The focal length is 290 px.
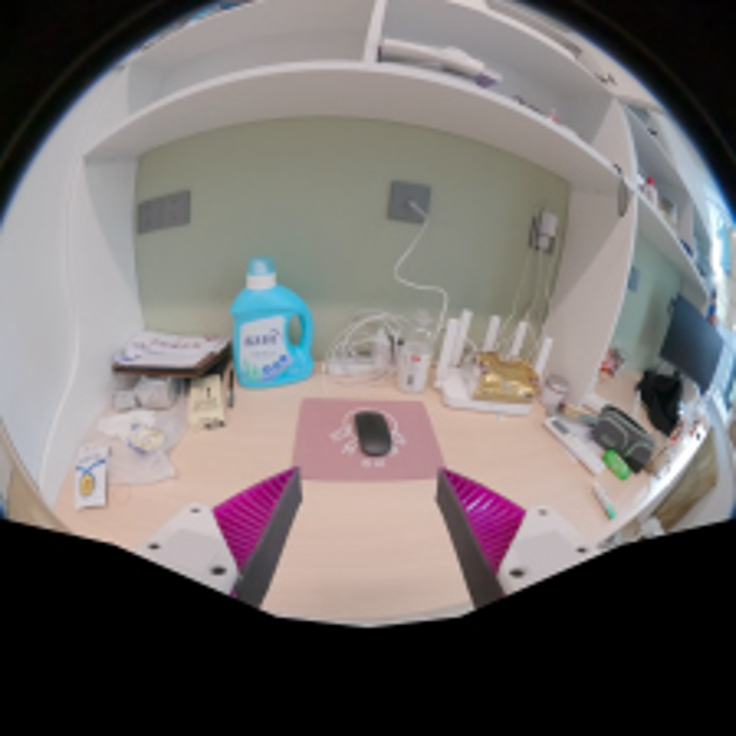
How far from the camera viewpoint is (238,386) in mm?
612

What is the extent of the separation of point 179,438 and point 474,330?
0.741 metres

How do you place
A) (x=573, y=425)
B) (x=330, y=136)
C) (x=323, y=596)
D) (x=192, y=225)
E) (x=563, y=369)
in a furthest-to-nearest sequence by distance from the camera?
(x=563, y=369) > (x=573, y=425) > (x=192, y=225) > (x=330, y=136) > (x=323, y=596)

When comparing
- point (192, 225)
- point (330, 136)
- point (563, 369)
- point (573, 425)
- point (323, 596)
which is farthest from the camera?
point (563, 369)

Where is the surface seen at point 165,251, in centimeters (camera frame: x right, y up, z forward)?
(-50.4, 28.8, 53.6)

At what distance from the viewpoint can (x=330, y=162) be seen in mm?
497

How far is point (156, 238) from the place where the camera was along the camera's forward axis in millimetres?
512

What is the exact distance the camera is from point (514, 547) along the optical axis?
7.5cm

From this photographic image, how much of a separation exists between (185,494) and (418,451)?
0.409 m

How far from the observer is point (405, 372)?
2.027 ft

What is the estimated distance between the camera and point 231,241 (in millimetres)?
559

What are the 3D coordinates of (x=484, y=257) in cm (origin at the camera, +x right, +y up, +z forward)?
(28.8, 27.0, 63.6)

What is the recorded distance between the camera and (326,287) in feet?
2.112

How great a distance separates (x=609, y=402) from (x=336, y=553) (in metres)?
0.913

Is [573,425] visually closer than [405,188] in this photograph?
No

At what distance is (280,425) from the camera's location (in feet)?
1.715

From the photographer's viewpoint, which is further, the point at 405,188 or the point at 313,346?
the point at 313,346

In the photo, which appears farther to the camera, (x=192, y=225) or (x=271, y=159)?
(x=192, y=225)

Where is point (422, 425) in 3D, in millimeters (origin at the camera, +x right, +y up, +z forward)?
(107, -116, 559)

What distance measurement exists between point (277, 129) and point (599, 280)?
32.36 inches

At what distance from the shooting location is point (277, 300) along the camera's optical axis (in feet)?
1.742

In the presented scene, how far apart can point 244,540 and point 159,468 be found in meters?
0.418

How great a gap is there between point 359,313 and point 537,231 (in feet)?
1.709
